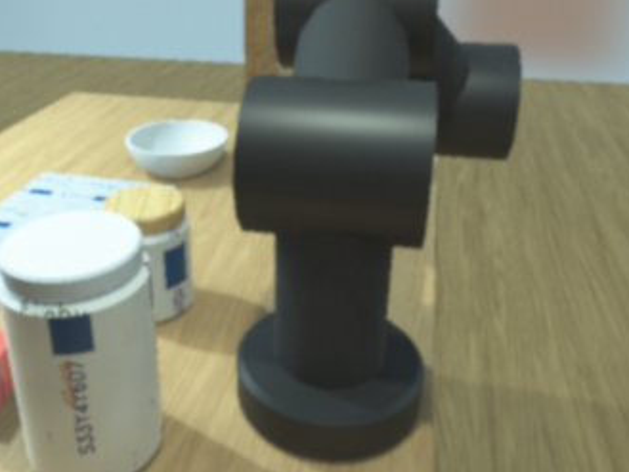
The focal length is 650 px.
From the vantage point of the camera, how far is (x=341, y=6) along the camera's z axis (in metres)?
0.396

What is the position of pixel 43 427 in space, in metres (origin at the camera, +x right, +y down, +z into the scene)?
(-0.151, 0.105, 0.359)

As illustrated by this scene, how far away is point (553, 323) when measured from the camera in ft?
6.870

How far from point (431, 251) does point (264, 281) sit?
0.552 ft

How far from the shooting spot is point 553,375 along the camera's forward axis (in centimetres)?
188.8

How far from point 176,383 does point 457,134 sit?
0.282 meters

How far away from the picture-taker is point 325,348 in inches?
15.92

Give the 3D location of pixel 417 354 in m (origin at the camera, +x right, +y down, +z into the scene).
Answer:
(0.067, 0.077, 0.454)

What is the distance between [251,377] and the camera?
16.73 inches

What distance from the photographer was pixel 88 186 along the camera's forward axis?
72.3 cm

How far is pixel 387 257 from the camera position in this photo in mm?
394

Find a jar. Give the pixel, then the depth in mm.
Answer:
(83,346), 333 mm

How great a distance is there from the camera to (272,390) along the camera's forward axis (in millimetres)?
416

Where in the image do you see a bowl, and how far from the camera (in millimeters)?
(176, 142), 834 millimeters
